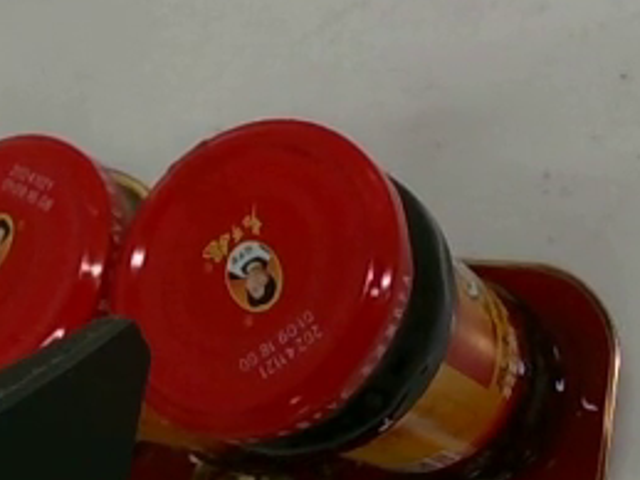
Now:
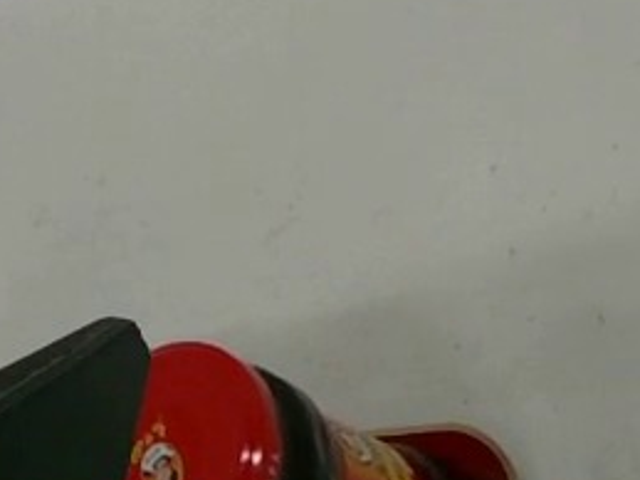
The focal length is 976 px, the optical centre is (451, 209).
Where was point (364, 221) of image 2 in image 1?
[445, 17]
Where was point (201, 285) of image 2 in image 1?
[241, 65]
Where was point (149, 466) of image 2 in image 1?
[237, 268]
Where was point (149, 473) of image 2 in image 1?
[236, 277]
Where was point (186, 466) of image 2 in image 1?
[288, 275]
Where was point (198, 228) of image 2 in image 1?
[242, 0]
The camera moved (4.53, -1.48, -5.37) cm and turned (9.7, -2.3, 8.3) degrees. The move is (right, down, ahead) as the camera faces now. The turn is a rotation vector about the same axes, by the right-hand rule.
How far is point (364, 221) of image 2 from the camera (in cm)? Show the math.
Match in image 1: (445, 17)
Lens distortion: small
Corrected for the turn = (445, 17) rotated by (-9.7, 2.3, -8.3) degrees = (469, 184)
Parallax in x = 469 − 364 = 105 px
Pixels from centre = 469 − 451 = 18 px
Depth = (focal length × move right − pixels from centre × move ahead) / parallax = (976 × 4.53 − 18 × (-5.37)) / 105 = (4421.28 − (-96.66)) / 105 = 4517.94 / 105 = 43.0 cm
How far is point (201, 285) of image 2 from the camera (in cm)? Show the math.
Match in image 1: (241, 65)
Lens distortion: small
Corrected for the turn = (241, 65) rotated by (-9.7, 2.3, -8.3) degrees = (277, 260)
Parallax in x = 277 − 201 = 76 px
Pixels from centre = 277 − 451 = -174 px
Depth = (focal length × move right − pixels from centre × move ahead) / parallax = (976 × 4.53 − (-174) × (-5.37)) / 76 = (4421.28 − 934.38) / 76 = 3486.9 / 76 = 45.9 cm
